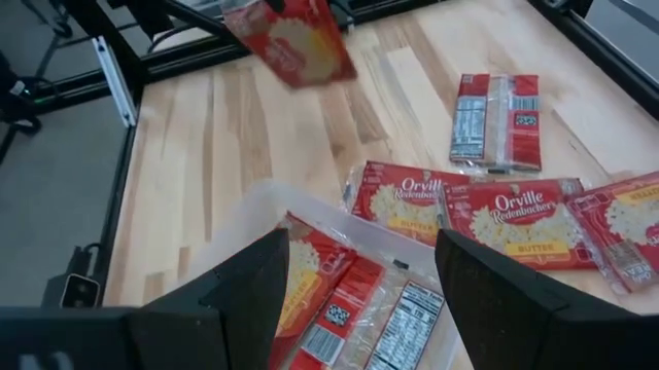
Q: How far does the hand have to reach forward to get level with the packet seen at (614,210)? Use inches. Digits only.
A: 8.7
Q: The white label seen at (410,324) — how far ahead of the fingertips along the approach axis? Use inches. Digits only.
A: 6.3
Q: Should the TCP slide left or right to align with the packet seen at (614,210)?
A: right
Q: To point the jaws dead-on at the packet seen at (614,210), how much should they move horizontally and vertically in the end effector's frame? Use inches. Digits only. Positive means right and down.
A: [+11.0, +3.4]
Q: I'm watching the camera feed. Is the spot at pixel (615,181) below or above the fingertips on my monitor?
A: above
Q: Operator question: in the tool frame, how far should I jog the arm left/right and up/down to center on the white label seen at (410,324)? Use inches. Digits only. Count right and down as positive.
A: [+2.4, +7.1]
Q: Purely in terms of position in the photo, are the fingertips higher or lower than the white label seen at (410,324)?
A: higher
